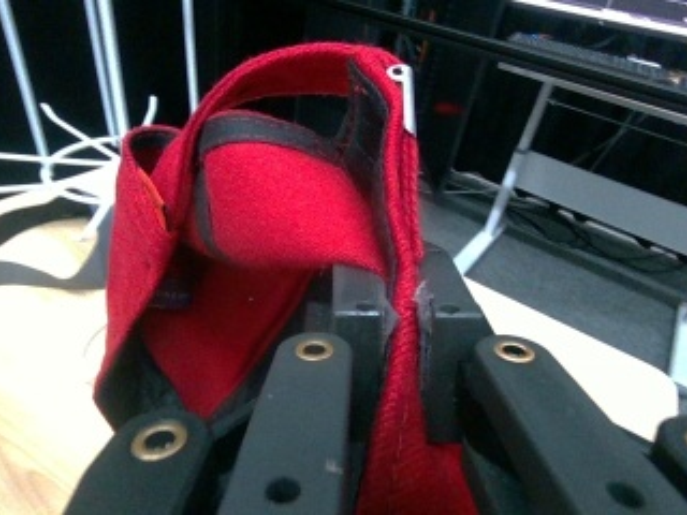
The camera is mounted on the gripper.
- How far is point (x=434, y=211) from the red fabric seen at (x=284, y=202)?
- Around 1.957 m.
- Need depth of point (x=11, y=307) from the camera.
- Around 0.461 m.
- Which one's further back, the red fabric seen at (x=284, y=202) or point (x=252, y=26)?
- Point (x=252, y=26).
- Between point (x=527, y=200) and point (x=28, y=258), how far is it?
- Around 2.013 m.
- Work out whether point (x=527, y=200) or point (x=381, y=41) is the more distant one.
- Point (x=527, y=200).
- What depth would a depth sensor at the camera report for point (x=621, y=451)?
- Around 0.052 m.
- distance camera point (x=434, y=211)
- Around 2.019 m.
